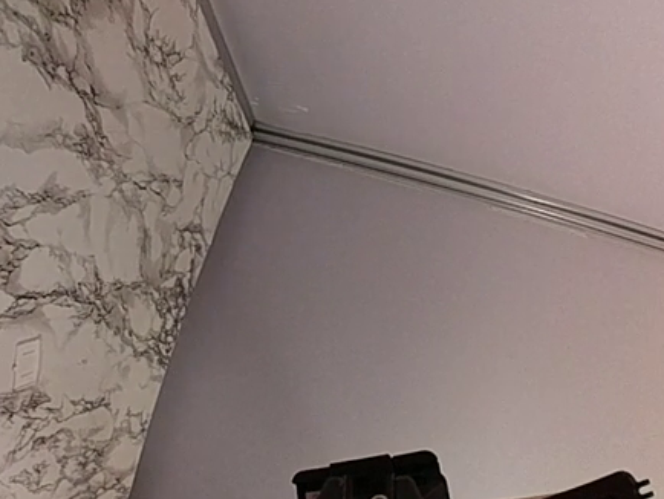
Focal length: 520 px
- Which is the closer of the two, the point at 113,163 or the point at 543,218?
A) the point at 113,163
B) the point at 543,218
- A
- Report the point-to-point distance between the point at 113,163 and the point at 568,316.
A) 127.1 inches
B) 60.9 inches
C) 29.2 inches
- C
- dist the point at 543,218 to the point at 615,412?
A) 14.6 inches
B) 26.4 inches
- A
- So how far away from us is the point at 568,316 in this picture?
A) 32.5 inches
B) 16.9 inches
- A
